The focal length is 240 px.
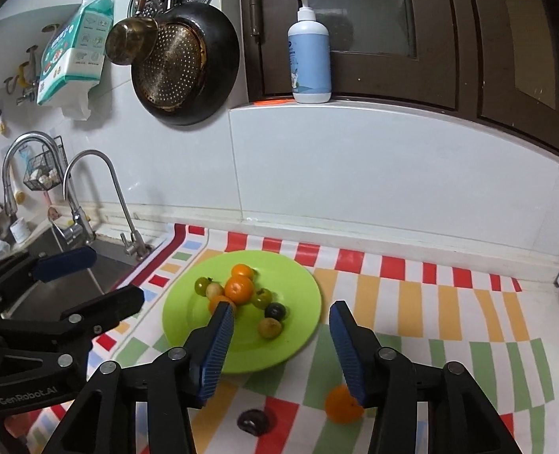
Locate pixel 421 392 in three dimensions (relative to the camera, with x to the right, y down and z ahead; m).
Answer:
(0.049, 0.055, 0.058)

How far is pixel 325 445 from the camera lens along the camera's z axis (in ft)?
0.520

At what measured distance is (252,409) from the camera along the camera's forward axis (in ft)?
0.612

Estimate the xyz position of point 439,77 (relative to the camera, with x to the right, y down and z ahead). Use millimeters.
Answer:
(254, -245, 273)

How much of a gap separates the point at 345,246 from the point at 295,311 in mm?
152

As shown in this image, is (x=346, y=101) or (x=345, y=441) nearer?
(x=345, y=441)

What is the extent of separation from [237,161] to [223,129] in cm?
6.1

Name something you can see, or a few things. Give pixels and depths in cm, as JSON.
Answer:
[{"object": "green plate", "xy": [302, 282], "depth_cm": 34.0}, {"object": "dark fruit", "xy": [253, 421], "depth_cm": 17.1}]

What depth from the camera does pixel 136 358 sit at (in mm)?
247

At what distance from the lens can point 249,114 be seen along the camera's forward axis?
1.140 ft

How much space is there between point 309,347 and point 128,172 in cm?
53.6

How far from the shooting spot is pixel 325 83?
306 millimetres

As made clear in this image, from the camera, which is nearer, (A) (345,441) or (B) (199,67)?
(A) (345,441)

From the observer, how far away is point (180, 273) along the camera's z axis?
0.397 metres

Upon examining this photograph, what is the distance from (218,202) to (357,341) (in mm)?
410

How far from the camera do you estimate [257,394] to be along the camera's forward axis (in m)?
0.214

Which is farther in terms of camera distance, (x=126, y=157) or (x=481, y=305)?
(x=126, y=157)

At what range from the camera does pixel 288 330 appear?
0.275 metres
